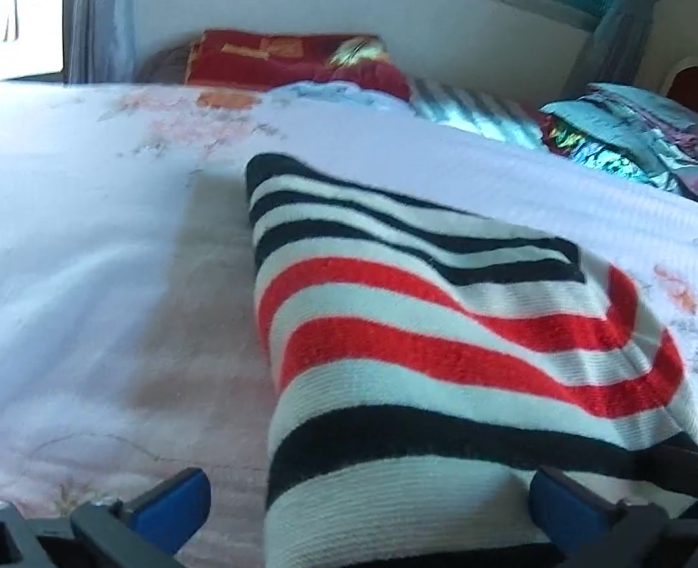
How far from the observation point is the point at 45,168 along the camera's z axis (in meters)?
0.295

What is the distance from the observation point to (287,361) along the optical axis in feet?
0.491

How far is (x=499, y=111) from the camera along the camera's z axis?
5.093 ft

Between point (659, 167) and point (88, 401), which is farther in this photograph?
point (659, 167)

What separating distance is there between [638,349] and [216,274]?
219mm

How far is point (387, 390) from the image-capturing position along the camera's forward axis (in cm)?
14.0

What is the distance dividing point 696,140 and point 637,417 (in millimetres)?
1148

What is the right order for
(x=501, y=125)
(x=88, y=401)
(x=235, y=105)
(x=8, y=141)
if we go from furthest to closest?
(x=501, y=125) > (x=235, y=105) > (x=8, y=141) > (x=88, y=401)

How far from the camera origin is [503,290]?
22.4cm

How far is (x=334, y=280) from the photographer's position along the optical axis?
0.582ft

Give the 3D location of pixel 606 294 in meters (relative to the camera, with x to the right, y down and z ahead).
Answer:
(0.141, 0.002, 0.244)

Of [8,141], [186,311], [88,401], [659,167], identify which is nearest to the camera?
[88,401]

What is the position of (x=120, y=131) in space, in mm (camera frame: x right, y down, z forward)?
(-183, -128, 353)

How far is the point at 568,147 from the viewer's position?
1316mm

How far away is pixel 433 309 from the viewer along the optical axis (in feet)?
0.591

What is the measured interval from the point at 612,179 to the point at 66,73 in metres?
1.760

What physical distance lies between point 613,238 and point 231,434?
0.361 m

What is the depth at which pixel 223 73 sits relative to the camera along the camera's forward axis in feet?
3.804

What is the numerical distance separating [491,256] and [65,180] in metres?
0.275

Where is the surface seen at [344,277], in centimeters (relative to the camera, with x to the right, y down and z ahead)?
(-0.2, -0.2, 17.9)

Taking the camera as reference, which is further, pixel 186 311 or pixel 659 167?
pixel 659 167

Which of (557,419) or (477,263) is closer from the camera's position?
(557,419)

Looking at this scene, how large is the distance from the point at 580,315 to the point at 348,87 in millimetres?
860
